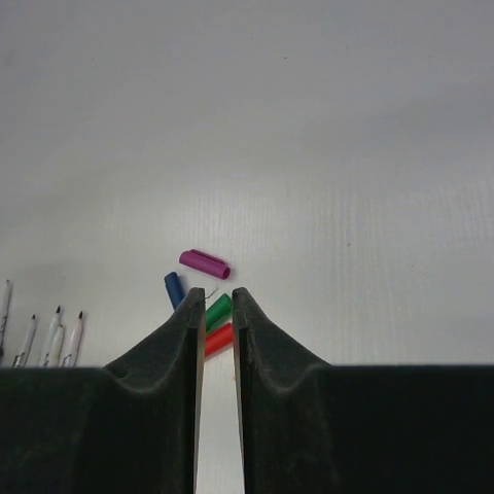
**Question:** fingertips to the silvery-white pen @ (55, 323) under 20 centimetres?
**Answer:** No

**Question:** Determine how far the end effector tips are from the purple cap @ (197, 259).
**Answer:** 16.3 centimetres

